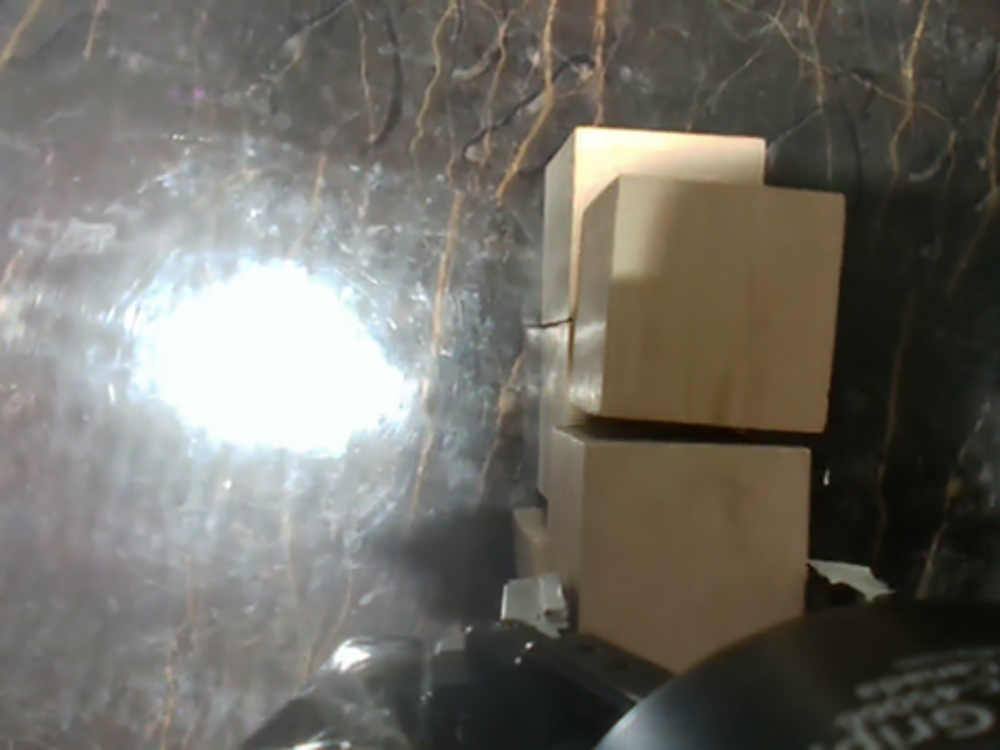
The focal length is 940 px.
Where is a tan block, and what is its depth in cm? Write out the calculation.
Position in the image: (682, 519)
Edges: (550, 545), (804, 564)
Span in the image = √((804 - 550)² + (564 - 545)²) = 255 px
Real span ≈ 5.6 cm
Depth = focal length × real span / span in the image = 940 × 5.6 / 255 = 20.6 cm
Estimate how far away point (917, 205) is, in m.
0.303
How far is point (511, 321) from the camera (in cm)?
28.6
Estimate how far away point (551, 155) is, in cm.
28.7
